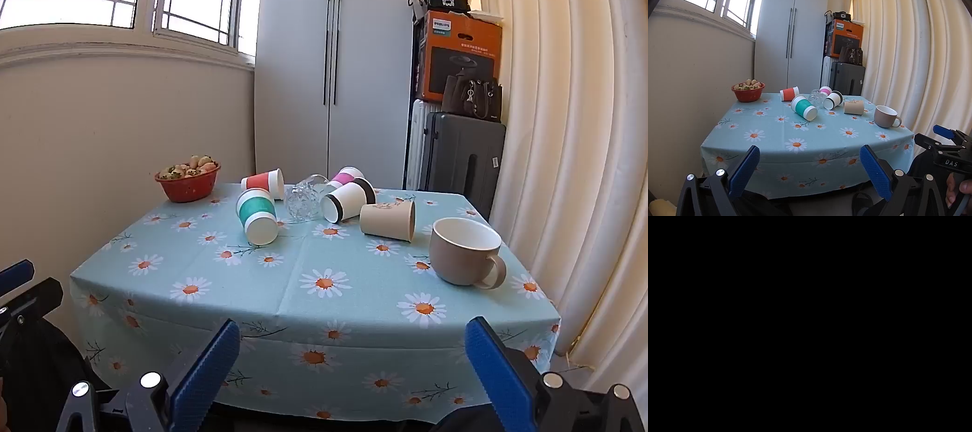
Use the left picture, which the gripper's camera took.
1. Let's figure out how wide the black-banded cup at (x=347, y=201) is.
65mm, roughly.
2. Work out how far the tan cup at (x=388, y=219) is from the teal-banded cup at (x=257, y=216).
My estimate is 213mm.
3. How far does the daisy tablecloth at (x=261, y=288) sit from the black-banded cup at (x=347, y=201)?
249mm
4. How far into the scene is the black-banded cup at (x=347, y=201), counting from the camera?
535mm or so.
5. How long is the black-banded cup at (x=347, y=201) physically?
110mm, roughly.
